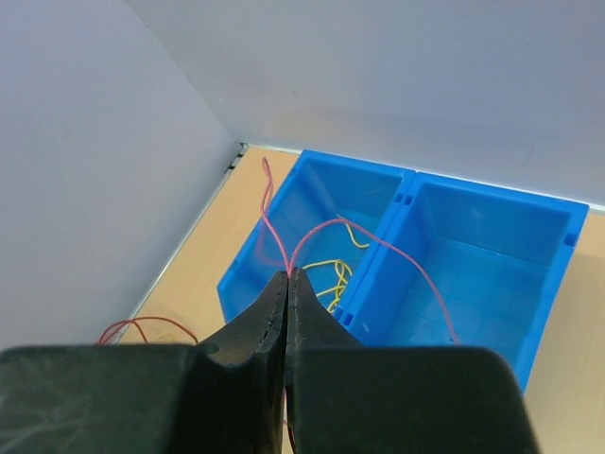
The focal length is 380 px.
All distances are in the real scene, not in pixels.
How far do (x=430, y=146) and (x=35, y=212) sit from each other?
1.733 feet

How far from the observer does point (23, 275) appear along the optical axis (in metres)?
0.504

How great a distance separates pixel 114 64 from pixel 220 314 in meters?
0.382

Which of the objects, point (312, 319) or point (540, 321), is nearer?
point (312, 319)

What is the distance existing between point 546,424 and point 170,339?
46.7 cm

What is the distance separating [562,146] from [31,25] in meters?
0.605

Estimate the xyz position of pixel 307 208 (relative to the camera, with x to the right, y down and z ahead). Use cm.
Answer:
(0.4, -2.7, 48.4)

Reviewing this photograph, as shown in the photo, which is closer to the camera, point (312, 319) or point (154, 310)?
point (312, 319)

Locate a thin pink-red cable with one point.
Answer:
[308,234]

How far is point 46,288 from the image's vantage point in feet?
1.746

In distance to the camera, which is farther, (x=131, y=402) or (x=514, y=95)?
(x=514, y=95)

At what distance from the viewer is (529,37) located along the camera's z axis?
291 mm

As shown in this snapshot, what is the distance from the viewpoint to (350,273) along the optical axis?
47.8 cm

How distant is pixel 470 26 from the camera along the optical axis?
12.15 inches

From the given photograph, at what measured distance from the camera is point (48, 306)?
1.776 ft

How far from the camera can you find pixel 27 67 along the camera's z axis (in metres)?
0.446

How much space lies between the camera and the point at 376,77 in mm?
417

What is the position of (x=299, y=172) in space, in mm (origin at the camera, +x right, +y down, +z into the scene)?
(-6, -69, 453)
